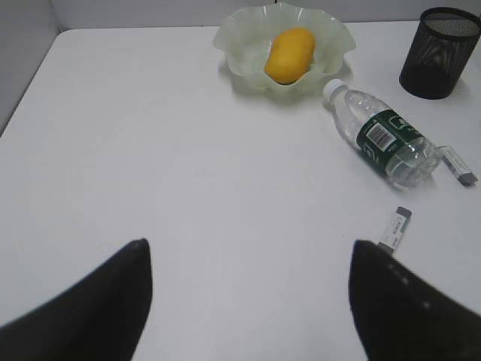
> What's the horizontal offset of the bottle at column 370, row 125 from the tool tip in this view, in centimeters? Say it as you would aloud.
right: fifteen centimetres
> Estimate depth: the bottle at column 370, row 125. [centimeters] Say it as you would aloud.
forty-four centimetres
